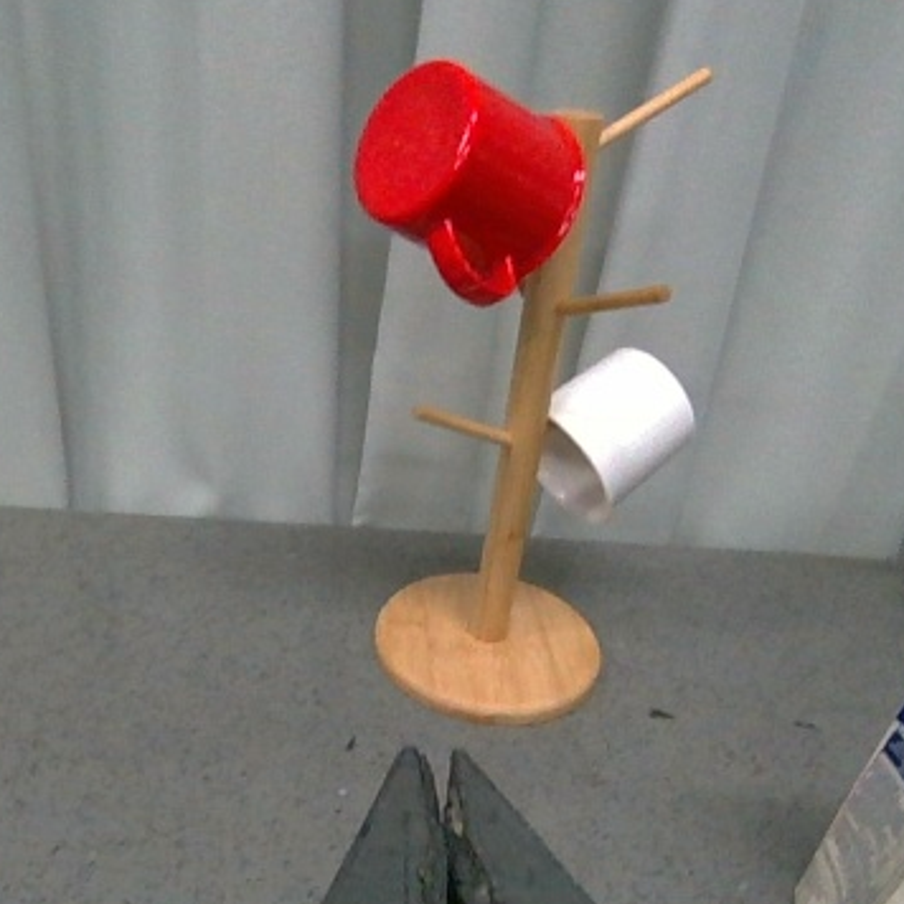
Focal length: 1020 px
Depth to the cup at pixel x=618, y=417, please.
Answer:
Maybe 50.5 centimetres.
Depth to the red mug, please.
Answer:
Maybe 38.0 centimetres.
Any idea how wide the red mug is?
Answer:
Close to 9.2 centimetres.
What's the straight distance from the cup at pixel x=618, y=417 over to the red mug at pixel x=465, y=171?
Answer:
Looks like 17.2 centimetres.
